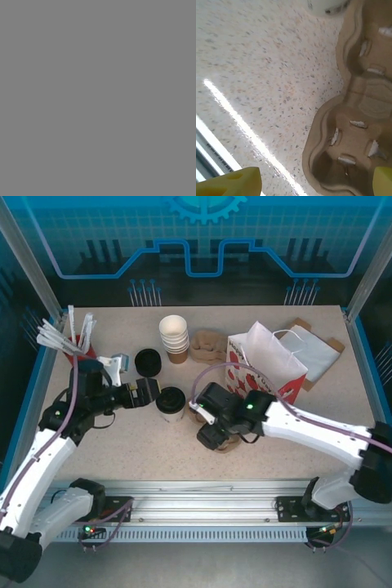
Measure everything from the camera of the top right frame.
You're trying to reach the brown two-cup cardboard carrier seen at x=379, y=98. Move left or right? Right, that's it.
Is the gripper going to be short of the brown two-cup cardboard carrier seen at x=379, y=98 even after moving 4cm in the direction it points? Yes.
